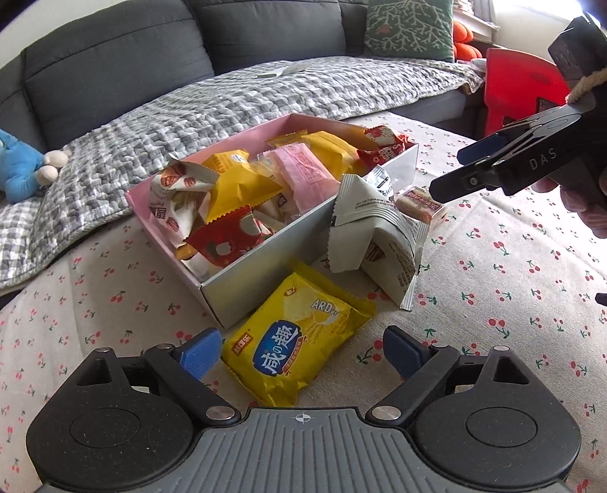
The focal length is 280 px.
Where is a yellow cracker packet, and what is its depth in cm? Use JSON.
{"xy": [285, 343], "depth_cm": 14.7}
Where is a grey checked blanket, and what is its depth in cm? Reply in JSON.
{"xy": [118, 154], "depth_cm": 31.9}
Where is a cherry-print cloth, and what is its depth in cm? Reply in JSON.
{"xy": [513, 272], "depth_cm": 18.8}
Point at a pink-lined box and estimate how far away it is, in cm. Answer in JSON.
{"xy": [241, 286], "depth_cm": 17.4}
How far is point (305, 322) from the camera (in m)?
0.152
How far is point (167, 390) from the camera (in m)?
0.072
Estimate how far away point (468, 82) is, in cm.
66.8
